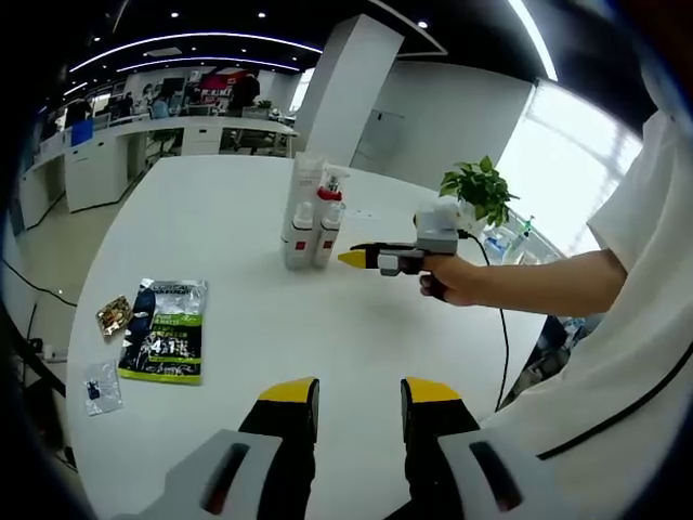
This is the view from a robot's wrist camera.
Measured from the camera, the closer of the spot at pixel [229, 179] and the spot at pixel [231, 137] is the spot at pixel [229, 179].
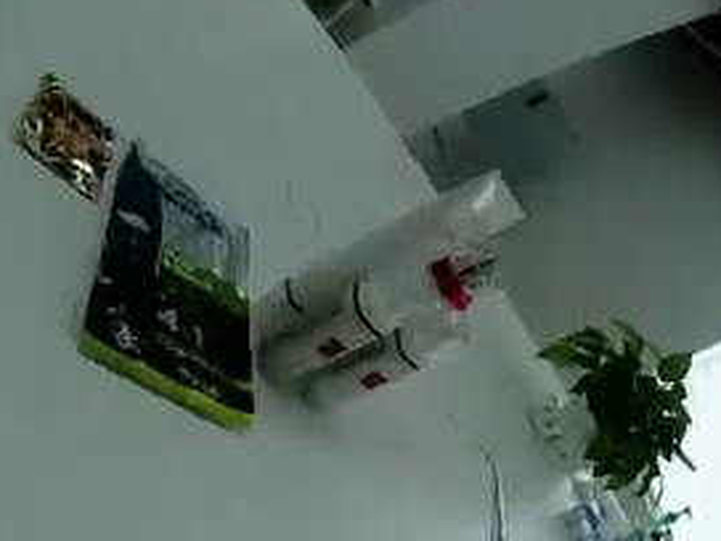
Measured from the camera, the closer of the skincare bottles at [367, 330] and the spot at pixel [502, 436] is the skincare bottles at [367, 330].
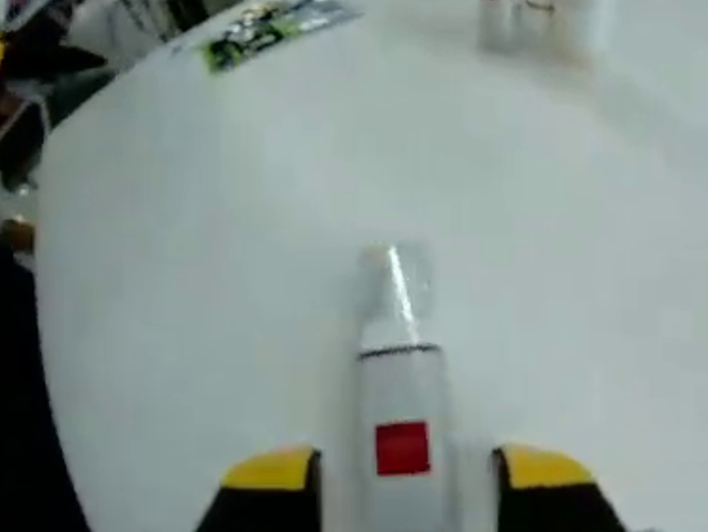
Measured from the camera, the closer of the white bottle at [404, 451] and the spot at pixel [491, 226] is the white bottle at [404, 451].
